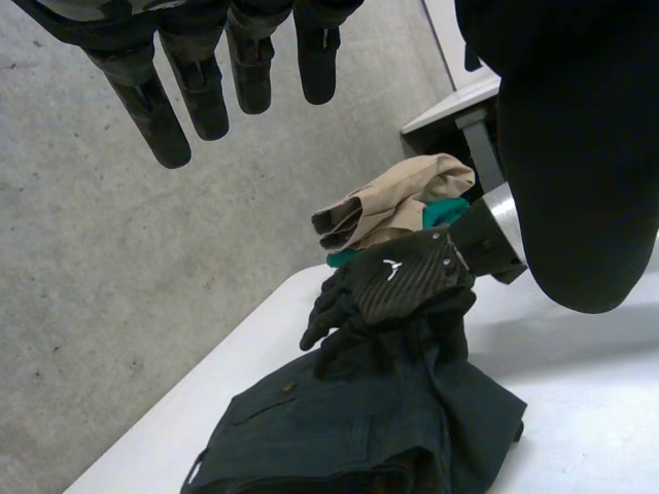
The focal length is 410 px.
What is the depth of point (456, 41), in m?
2.42
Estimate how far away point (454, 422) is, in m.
0.29
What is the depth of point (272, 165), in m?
1.04
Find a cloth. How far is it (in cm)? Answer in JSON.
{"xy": [443, 211], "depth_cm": 62.4}
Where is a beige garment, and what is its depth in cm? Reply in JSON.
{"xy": [383, 210], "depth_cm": 56.7}
